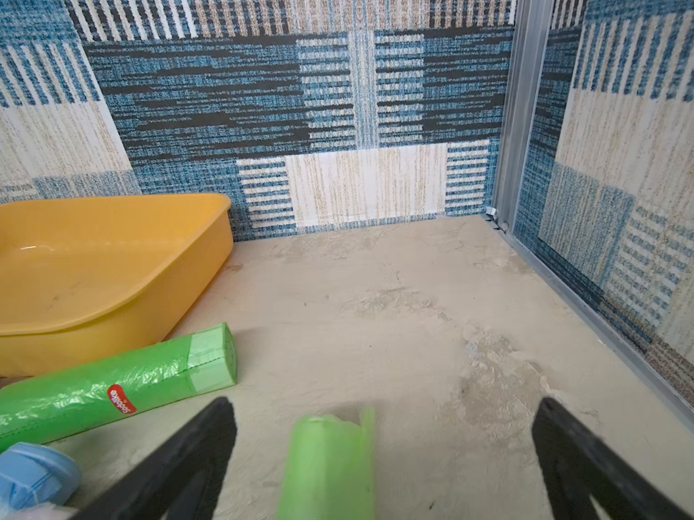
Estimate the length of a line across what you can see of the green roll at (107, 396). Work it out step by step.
Actual size ≈ 4.3 cm
Edges: (97, 361), (114, 420)
Size in pixels = sqrt((114 - 97)^2 + (420 - 361)^2) = 61 px
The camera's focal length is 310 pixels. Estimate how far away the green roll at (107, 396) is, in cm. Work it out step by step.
Distance = focal length * actual size / size in pixels = 310 * 4.3 / 61 = 21.9 cm
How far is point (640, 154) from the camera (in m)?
0.289
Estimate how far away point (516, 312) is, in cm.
31.8
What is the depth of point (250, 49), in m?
0.398
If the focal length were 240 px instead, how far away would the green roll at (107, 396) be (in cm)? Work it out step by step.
Distance = focal length * actual size / size in pixels = 240 * 4.3 / 61 = 16.9 cm
